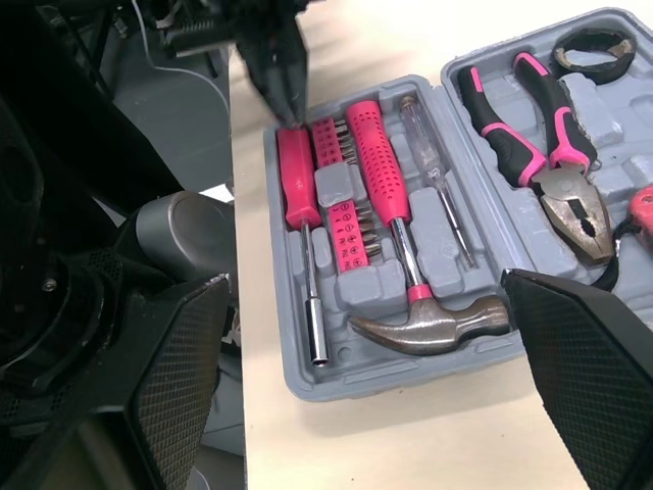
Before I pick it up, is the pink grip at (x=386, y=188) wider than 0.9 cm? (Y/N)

Y.

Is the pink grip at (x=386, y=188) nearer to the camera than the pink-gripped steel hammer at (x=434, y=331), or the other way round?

The pink-gripped steel hammer.

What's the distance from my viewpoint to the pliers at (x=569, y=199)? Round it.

Approximately 20 cm.

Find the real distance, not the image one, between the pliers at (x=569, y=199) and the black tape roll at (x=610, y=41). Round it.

Approximately 13 cm.

